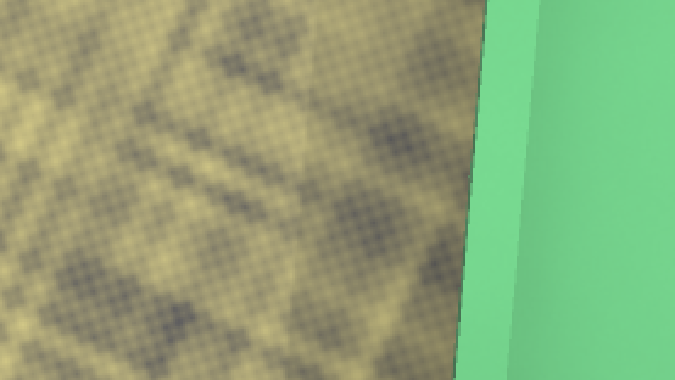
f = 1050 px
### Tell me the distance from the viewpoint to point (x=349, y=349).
5.5 inches.

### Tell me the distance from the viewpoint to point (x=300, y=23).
5.6 inches.

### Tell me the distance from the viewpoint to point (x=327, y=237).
5.5 inches.

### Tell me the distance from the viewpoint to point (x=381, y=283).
5.5 inches.

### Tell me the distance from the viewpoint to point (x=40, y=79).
5.7 inches.

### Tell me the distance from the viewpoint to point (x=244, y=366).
5.5 inches.

